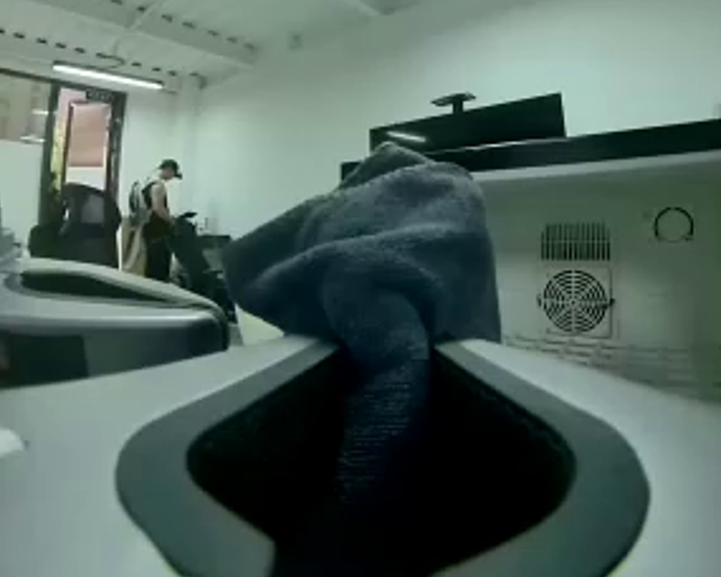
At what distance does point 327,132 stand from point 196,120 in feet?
7.257

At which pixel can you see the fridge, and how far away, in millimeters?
(636, 269), 405 millimeters

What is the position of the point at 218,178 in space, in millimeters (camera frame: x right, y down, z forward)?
(-1617, -1159, 4087)

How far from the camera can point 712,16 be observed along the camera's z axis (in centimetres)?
117.9

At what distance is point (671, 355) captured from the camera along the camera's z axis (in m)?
0.382

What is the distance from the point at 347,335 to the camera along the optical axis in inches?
4.22

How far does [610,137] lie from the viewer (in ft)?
0.751

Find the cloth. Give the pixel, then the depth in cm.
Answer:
(373,269), 10.6 cm

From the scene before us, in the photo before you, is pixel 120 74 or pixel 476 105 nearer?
pixel 476 105

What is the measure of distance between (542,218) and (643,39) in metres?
2.042

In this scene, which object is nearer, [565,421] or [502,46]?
[565,421]

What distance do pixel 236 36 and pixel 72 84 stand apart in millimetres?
2159

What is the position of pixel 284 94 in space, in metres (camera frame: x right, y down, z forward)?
(-0.762, -1.788, 3.280)

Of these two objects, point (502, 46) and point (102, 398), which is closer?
point (102, 398)

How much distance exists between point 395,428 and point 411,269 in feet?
0.145

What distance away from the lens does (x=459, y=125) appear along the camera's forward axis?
75.14 inches

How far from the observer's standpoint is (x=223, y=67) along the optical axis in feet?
12.573

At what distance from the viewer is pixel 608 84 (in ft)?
5.427

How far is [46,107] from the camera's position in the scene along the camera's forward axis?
11.052 ft
